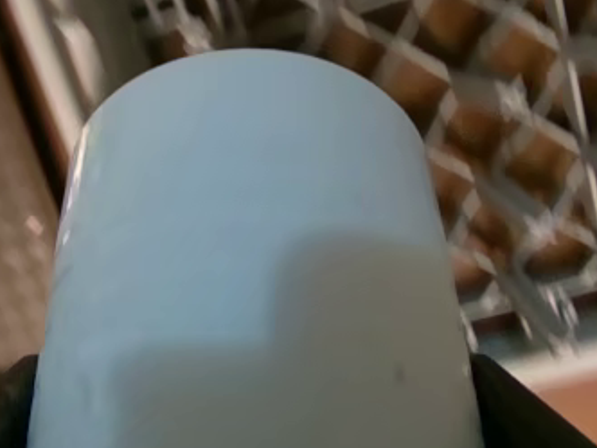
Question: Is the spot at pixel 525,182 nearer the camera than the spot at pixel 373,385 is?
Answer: No.

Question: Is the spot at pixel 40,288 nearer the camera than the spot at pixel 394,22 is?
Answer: No.

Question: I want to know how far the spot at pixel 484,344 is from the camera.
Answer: Roughly 33.4 cm.

